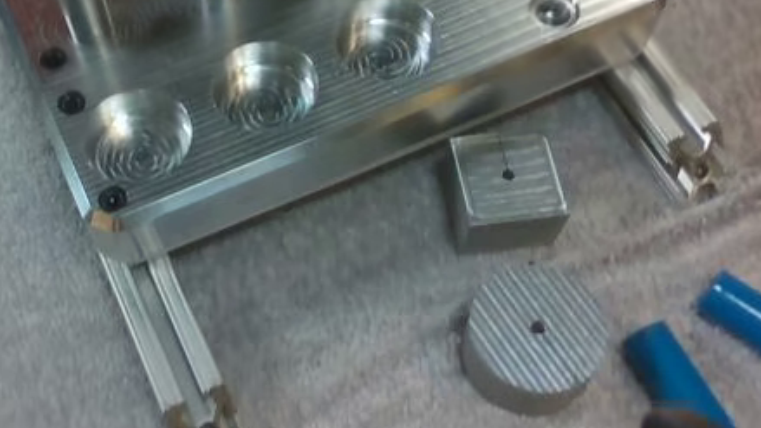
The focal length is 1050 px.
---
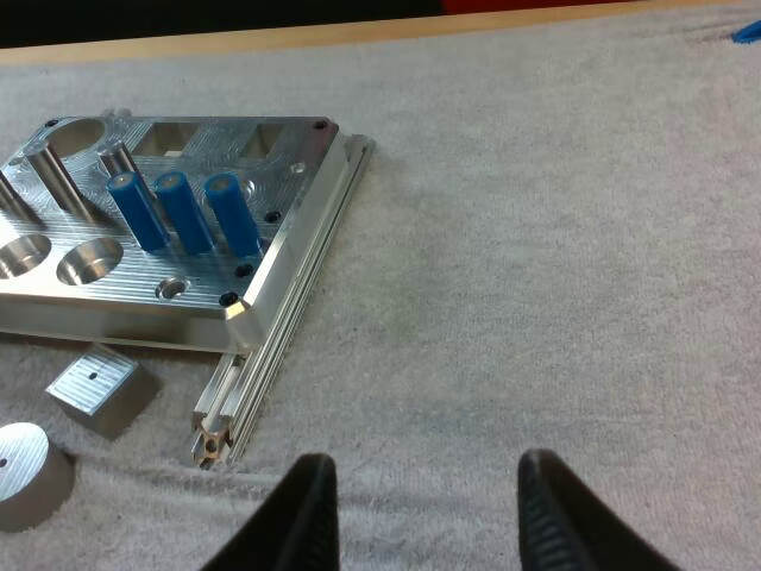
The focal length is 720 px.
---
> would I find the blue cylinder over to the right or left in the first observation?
Right
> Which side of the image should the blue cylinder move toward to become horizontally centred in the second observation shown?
Right
